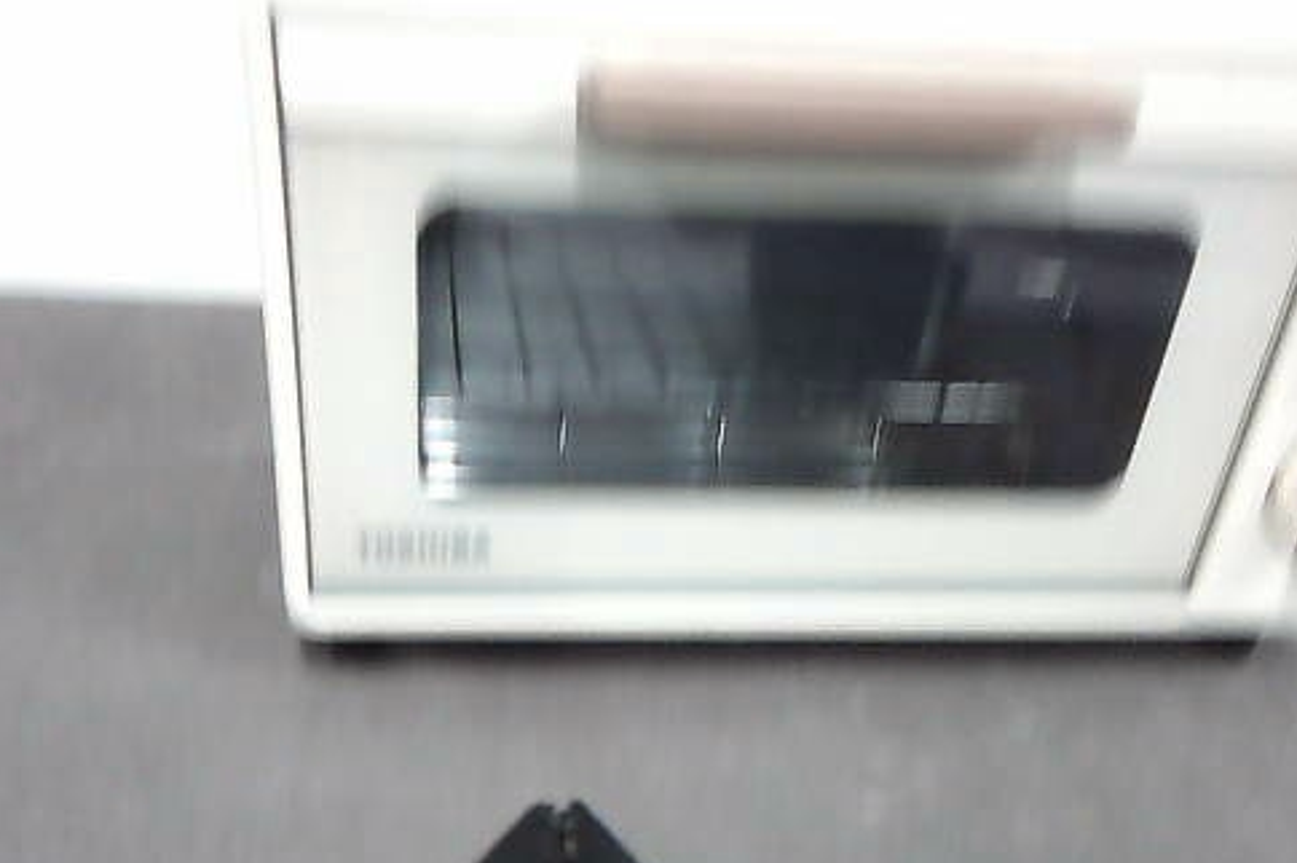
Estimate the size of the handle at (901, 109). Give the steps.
True size ≈ 14.8 cm
Edges: (577, 101), (1134, 116)
Size in the image = sqrt((1134 - 577)^2 + (116 - 101)^2) = 557 px
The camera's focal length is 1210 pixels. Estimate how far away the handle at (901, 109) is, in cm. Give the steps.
Distance from the camera = focal length * true size / size in the image = 1210 * 14.8 / 557 = 32.2 cm
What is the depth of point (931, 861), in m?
0.35
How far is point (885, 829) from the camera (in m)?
0.36
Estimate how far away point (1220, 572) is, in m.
0.41
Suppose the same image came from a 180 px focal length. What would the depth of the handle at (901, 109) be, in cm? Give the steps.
Distance from the camera = focal length * true size / size in the image = 180 * 14.8 / 557 = 4.8 cm
